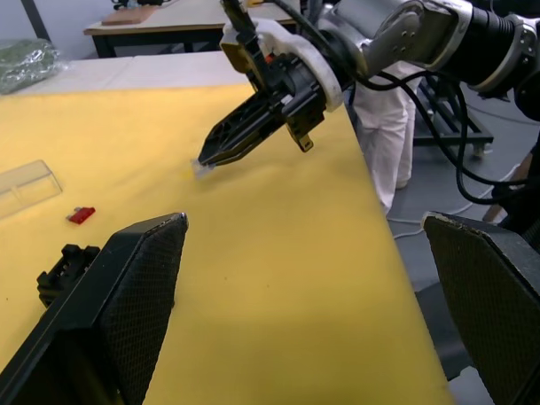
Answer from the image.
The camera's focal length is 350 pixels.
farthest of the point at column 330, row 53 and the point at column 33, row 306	the point at column 330, row 53
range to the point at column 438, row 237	0.096 m
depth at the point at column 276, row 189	0.301 m
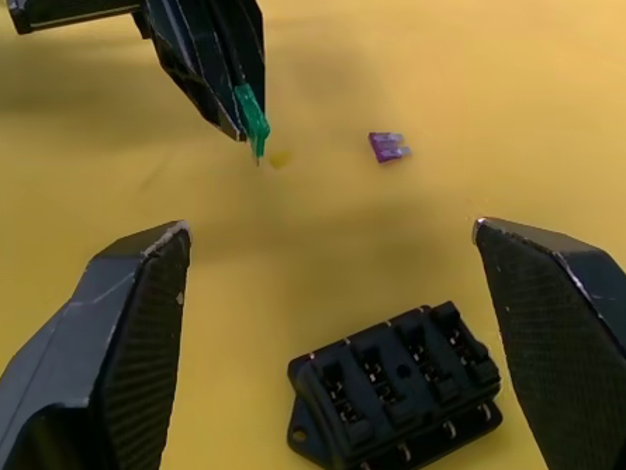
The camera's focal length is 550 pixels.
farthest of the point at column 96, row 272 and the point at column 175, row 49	the point at column 175, row 49
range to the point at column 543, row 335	0.082 m
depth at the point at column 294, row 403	0.206 m
